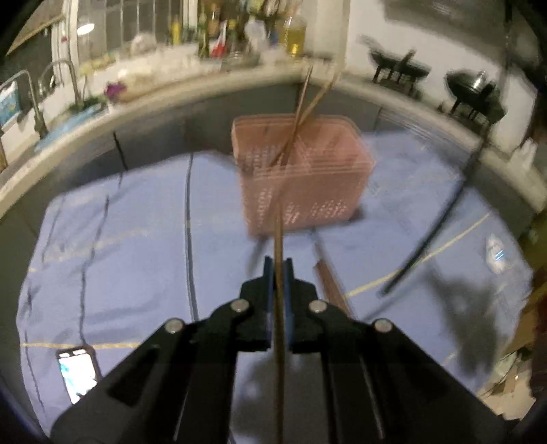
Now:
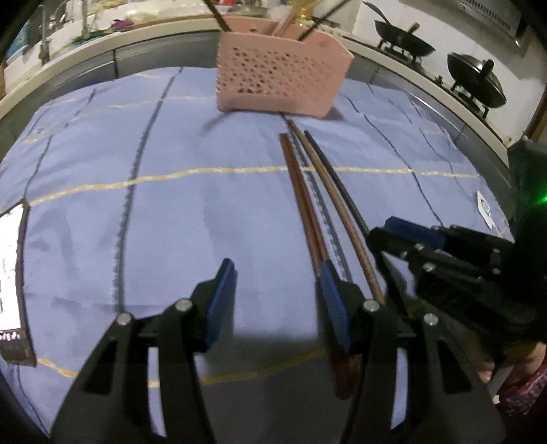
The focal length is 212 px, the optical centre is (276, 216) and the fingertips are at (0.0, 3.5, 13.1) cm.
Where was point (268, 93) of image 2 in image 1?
[295, 218]
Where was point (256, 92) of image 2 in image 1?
[284, 220]
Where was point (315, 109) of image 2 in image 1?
[340, 217]
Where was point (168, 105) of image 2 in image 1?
[198, 234]
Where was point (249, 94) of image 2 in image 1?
[277, 223]
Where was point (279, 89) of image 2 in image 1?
[306, 213]
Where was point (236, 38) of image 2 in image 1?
[259, 181]
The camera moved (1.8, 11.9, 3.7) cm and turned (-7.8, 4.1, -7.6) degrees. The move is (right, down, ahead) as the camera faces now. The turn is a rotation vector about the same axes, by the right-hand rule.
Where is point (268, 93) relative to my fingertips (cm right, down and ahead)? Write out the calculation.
Match in image 1: (295, 218)
Lens distortion: too large to triangulate
Depth by eye ~ 22.7 cm
Right of the camera ~ -1.0 cm
Down from the camera ~ -15.1 cm
From the fingertips = (right, down, depth) - fingertips = (-1.0, -15.1, 22.7) - (0.0, 3.5, 13.1) = (-1.0, -18.6, 9.6) cm
Would the fingertips close on that exact spot? no
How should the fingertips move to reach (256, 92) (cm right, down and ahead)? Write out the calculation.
Match in image 1: (284, 220)
Lens distortion: too large to triangulate
Depth by eye ~ 22.4 cm
Right of the camera ~ -2.4 cm
Down from the camera ~ -15.1 cm
From the fingertips = (right, down, depth) - fingertips = (-2.4, -15.1, 22.4) - (0.0, 3.5, 13.1) = (-2.4, -18.6, 9.3) cm
Would the fingertips close on that exact spot? no
